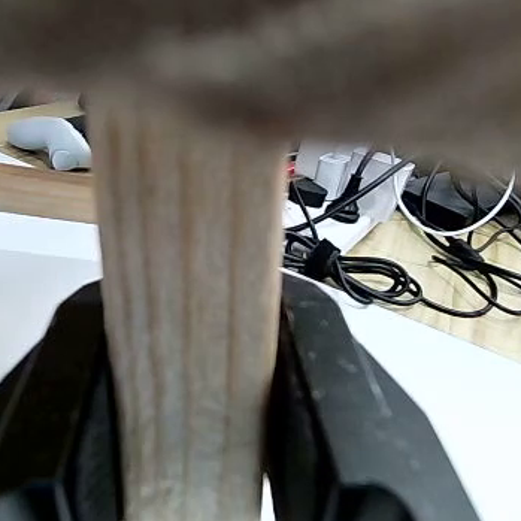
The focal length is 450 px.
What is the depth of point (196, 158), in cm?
5.9
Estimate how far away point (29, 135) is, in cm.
53.8
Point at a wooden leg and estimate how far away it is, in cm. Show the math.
Pixel: (187, 194)
Opposite edges: (109, 346), (273, 346)
Apparent size = 273 - 109 = 164 px
Actual size ≈ 2.3 cm
Depth = focal length × actual size / apparent size = 450 × 2.3 / 164 = 6.3 cm
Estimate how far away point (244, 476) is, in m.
0.07
